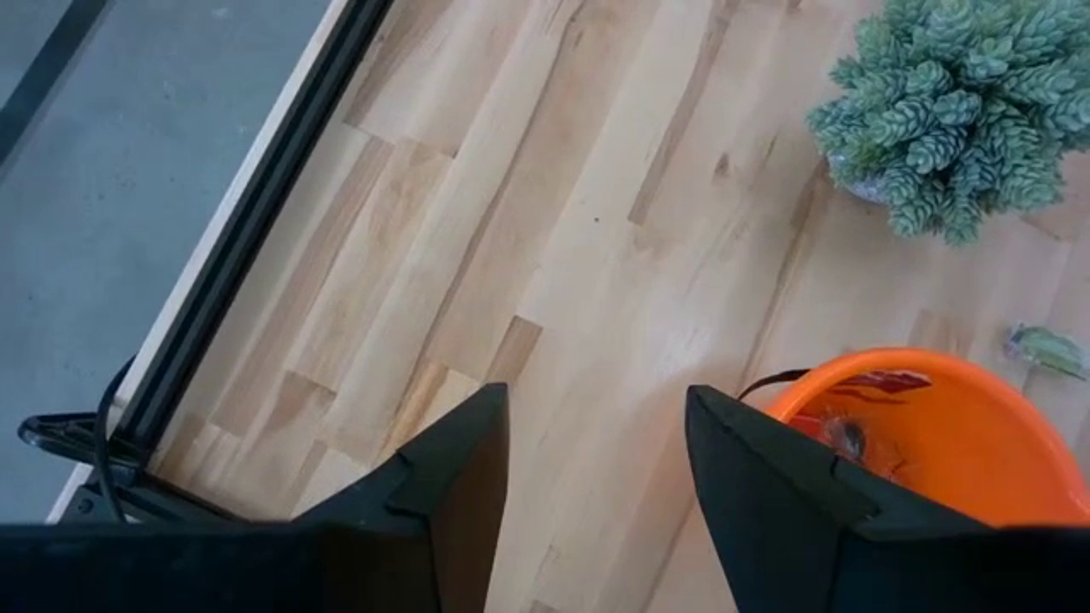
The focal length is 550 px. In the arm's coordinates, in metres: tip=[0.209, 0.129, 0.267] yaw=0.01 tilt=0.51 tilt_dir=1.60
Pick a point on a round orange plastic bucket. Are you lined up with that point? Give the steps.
Round orange plastic bucket: pixel (959, 440)
Where the gripper would land: (570, 402)
Offset right in the picture ≈ 0.208 m
Offset up in the picture ≈ -0.020 m
Picture right, in the arm's axes = (cos(yaw), sin(yaw)) = (cos(0.01), sin(0.01)) = (1.000, 0.010)
Picture up, in the arm's axes = (-sin(yaw), cos(yaw)) = (-0.010, 1.000)
Move = offset right × picture right + offset up × picture up = 0.208 × (1.000, 0.010) + (-0.020) × (-0.010, 1.000) = (0.208, -0.018) m
New position = tip + move = (0.209, 0.129) + (0.208, -0.018) = (0.417, 0.111) m
Length of the move = √(0.208² + (-0.018)²) = 0.209 m
Lined up (within 0.02 m)? 0.209 ≥ 0.02, so no
